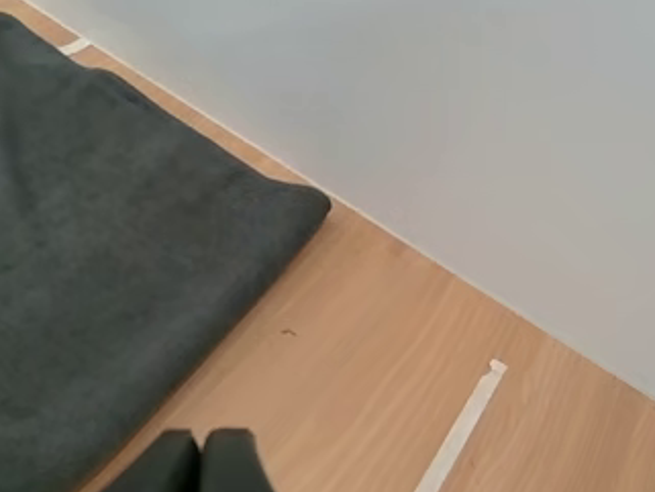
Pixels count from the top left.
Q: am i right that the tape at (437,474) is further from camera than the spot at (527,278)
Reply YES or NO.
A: NO
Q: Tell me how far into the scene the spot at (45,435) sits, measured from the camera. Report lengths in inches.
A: 16.3
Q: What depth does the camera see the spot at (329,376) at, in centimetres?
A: 51.2
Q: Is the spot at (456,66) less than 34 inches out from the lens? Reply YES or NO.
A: YES
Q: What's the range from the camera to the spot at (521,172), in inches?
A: 21.9
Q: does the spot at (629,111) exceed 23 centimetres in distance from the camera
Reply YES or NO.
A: YES
